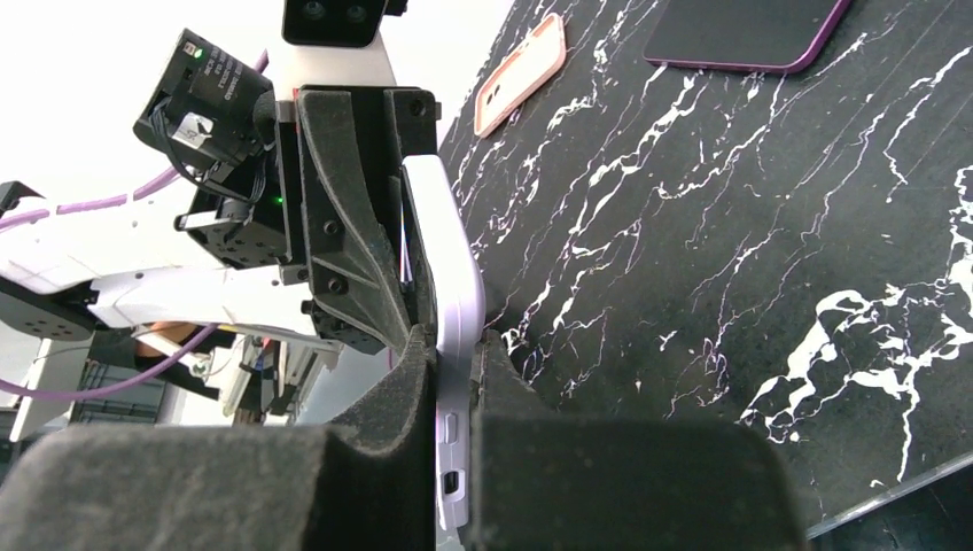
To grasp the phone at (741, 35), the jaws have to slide right.
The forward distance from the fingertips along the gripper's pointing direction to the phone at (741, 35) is 24.1 centimetres.
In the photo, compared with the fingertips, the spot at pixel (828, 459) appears lower.
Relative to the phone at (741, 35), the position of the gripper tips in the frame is lower.
